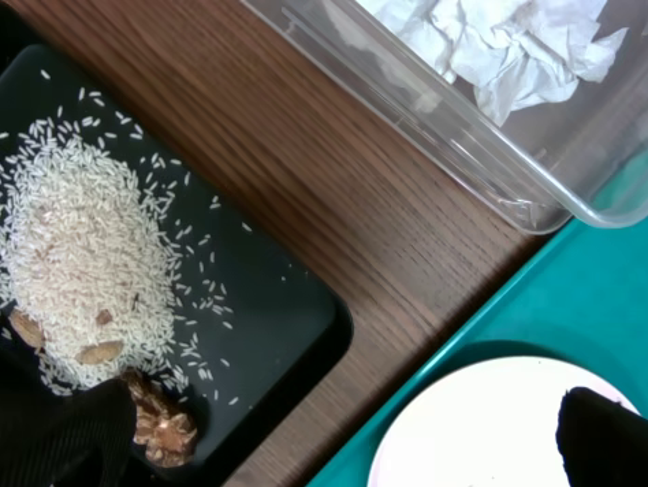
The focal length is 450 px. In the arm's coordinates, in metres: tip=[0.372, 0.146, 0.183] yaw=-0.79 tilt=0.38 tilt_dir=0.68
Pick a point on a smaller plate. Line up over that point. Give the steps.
Smaller plate: at (470, 439)
Going straight down, the gripper lands at: (335, 276)
Error right in the picture ≈ 0.090 m
Error up in the picture ≈ -0.106 m
Picture right, in the arm's axes = (cos(yaw), sin(yaw)) = (cos(-0.79), sin(-0.79)) = (0.704, -0.710)
Picture up, in the arm's axes = (-sin(yaw), cos(yaw)) = (0.710, 0.704)
Move = error right · picture right + error up · picture up = 0.090 · (0.704, -0.710) + (-0.106) · (0.710, 0.704) = (-0.012, -0.139) m
Target = tip + move = (0.372, 0.146) + (-0.012, -0.139) = (0.360, 0.007) m
Length of the move = √((-0.012)² + (-0.139)²) = 0.140 m
Lined up before moving (within 0.02 m)? 0.140 ≥ 0.02, so no
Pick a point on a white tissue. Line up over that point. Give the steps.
White tissue: at (516, 45)
Going straight down, the gripper lands at: (335, 276)
Error right in the picture ≈ 0.093 m
Error up in the picture ≈ 0.128 m
Picture right, in the arm's axes = (cos(yaw), sin(yaw)) = (cos(-0.79), sin(-0.79)) = (0.704, -0.710)
Picture up, in the arm's axes = (-sin(yaw), cos(yaw)) = (0.710, 0.704)
Move = error right · picture right + error up · picture up = 0.093 · (0.704, -0.710) + 0.128 · (0.710, 0.704) = (0.156, 0.024) m
Target = tip + move = (0.372, 0.146) + (0.156, 0.024) = (0.528, 0.170) m
Length of the move = √(0.156² + 0.024²) = 0.158 m
Lined up before moving (within 0.02 m)? 0.158 ≥ 0.02, so no
